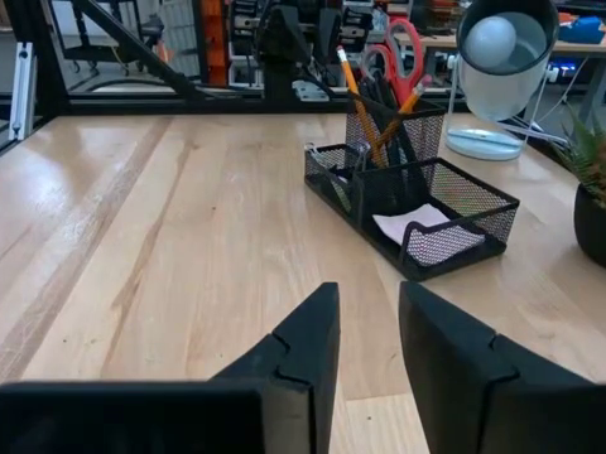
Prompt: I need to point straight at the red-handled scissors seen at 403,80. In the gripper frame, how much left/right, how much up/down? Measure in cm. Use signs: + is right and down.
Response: (6.6, -5.3)

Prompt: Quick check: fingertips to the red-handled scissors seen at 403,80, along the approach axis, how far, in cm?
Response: 35.2

